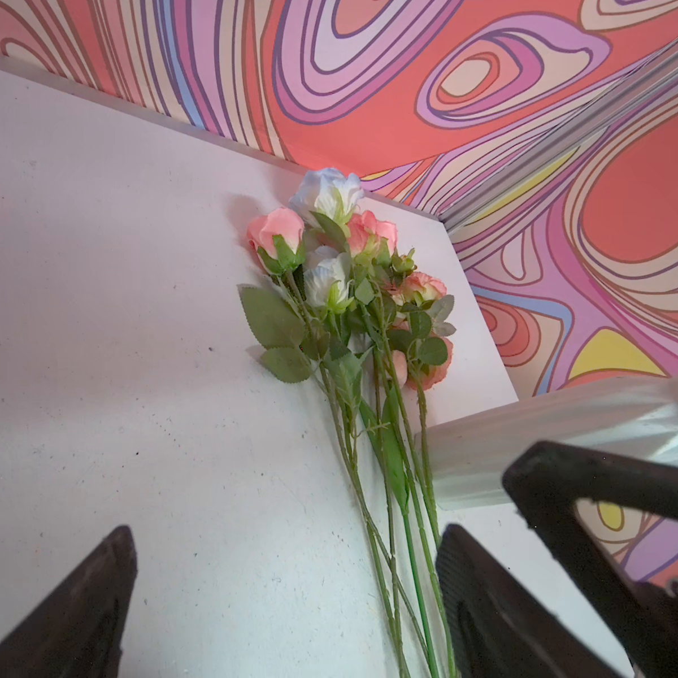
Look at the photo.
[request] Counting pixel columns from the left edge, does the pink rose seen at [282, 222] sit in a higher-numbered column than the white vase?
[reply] no
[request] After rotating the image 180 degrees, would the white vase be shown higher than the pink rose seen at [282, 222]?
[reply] yes
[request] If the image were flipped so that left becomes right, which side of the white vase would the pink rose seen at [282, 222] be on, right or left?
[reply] right
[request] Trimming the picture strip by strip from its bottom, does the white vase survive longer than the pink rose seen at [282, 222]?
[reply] no
